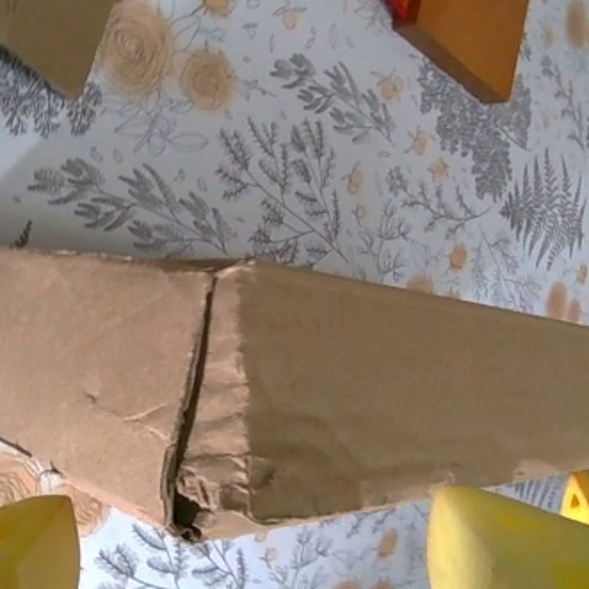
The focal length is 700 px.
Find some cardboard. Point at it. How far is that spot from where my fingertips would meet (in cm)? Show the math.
Where the fingertips would meet: at (254, 525), depth ≈ 9.4 cm
Cardboard: at (221, 399), depth ≈ 12.7 cm
Ahead = object depth - fingertip depth = 12.7 - 9.4 = 3.3 cm
Right of the fingertips ≈ -0.5 cm
Down from the fingertips ≈ -1.1 cm
Total distance = √(ahead² + right² + down²) = √(3.3² + (-0.5)² + (-1.1)²) = 3.5 cm
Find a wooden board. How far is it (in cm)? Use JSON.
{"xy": [470, 16], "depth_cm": 43.7}
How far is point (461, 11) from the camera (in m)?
0.429
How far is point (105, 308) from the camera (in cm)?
15.3
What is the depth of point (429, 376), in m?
0.169
